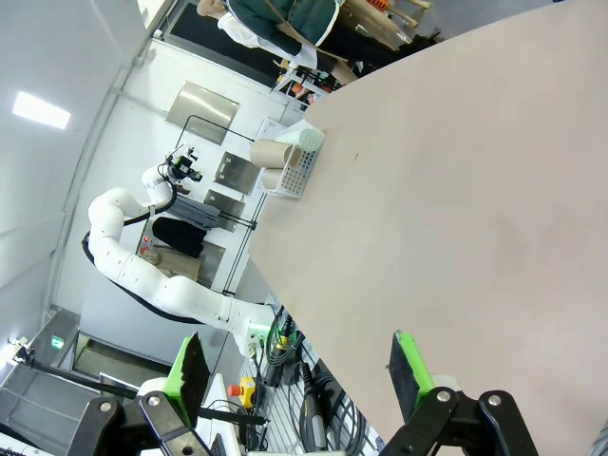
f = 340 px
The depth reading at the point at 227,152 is 4.1 m.
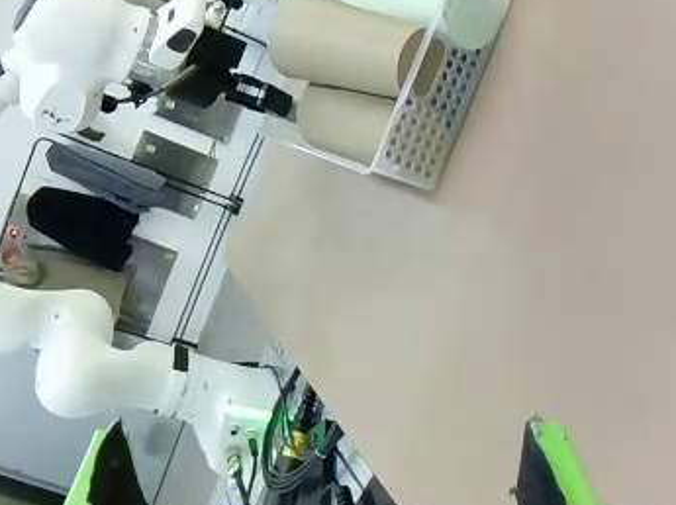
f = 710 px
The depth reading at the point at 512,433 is 0.4 m.
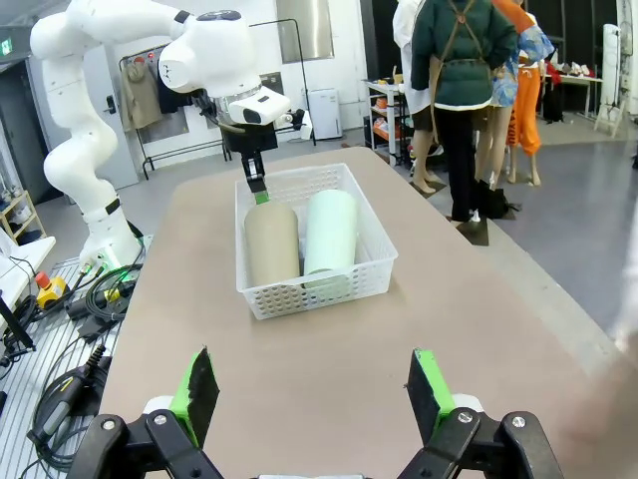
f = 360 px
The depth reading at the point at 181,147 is 3.9 m.
